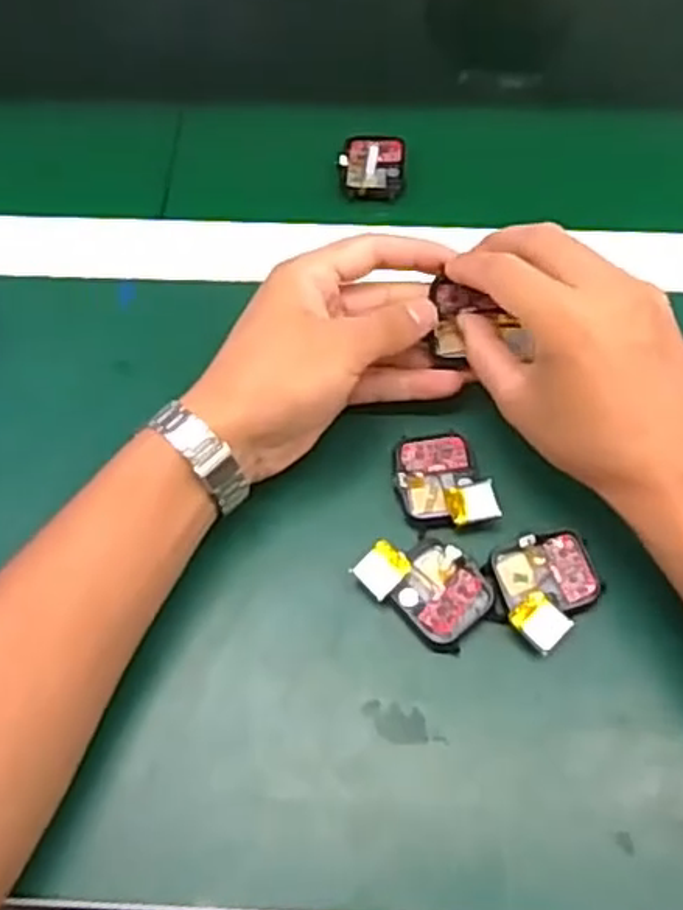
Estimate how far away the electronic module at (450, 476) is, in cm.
42.2
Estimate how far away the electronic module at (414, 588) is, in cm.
40.2
